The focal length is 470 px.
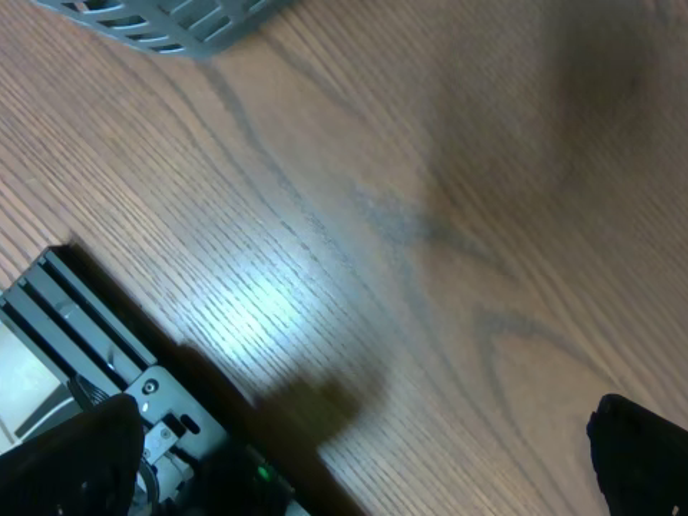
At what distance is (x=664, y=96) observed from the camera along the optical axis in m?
0.293

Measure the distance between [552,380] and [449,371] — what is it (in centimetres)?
7.1

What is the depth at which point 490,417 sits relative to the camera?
317mm

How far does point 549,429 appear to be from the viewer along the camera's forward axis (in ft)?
1.030

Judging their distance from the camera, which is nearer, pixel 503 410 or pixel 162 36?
pixel 162 36

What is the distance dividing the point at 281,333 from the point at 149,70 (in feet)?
0.661

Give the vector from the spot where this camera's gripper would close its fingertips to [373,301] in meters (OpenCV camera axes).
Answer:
(0.018, -0.004, 0.224)

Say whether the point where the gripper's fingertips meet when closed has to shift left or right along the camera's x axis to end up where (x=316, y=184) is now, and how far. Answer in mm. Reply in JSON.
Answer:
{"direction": "left", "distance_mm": 22}

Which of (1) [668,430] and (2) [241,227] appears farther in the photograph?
(2) [241,227]

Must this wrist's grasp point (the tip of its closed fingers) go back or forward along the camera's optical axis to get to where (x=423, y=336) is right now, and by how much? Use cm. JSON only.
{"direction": "forward", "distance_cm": 22.3}

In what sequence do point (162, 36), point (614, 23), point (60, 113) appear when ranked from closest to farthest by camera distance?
point (162, 36)
point (614, 23)
point (60, 113)

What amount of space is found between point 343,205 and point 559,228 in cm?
14.6

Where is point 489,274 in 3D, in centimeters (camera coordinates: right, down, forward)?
(9.8, 1.1, 31.1)

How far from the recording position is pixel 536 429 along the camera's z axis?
0.315 meters

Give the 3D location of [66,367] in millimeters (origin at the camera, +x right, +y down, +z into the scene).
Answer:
(-188, 74, 321)

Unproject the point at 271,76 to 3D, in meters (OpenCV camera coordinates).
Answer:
(-0.048, -0.122, 0.315)

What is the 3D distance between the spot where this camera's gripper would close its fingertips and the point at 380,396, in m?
0.238

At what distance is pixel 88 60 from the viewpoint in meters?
0.326

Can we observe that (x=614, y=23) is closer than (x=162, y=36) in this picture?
No

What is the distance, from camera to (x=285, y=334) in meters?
0.326

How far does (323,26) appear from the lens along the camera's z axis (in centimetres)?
31.0

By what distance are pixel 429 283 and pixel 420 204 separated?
0.176 ft

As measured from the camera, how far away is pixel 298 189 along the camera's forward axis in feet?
1.046

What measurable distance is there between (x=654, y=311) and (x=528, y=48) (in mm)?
195

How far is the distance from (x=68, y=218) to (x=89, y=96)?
8.6 cm

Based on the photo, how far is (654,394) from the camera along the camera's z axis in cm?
30.6

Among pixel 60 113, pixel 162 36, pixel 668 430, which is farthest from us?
pixel 60 113
